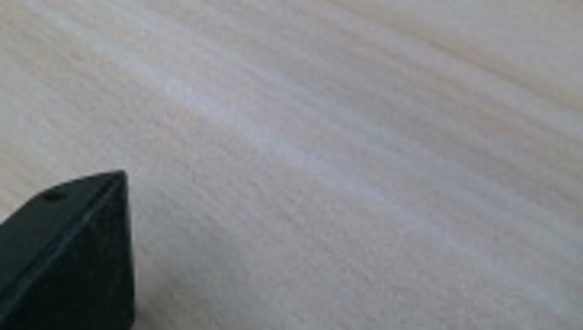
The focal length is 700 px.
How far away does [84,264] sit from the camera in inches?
3.01

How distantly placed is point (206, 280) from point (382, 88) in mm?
45

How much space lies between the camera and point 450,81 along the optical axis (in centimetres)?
12.2

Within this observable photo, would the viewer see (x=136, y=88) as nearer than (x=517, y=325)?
No

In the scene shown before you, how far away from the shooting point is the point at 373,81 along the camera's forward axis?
12.2cm

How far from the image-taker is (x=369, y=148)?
0.116 meters

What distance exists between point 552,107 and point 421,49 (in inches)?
1.00

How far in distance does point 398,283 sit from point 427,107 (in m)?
0.032

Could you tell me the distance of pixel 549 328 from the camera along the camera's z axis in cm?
10.1

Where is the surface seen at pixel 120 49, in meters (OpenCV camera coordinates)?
(-0.031, -0.021, 0.128)

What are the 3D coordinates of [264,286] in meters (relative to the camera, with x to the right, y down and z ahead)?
(-0.004, 0.018, 0.106)

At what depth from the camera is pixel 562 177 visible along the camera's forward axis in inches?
4.40

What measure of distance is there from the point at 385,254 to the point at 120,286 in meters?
0.041

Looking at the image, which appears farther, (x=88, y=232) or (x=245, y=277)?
(x=245, y=277)

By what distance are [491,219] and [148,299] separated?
54 millimetres

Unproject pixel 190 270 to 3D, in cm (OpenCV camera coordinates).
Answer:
(-1.5, 1.6, 10.8)

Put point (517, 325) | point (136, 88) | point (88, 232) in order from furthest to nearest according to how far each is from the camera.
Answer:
point (136, 88), point (517, 325), point (88, 232)

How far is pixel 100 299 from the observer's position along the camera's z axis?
3.18 inches

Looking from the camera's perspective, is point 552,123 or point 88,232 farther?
point 552,123

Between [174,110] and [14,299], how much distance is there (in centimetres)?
6.2

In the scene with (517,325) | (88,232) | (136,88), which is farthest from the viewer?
(136,88)

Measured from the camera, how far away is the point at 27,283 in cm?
6.6

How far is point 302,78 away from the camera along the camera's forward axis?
0.124 m
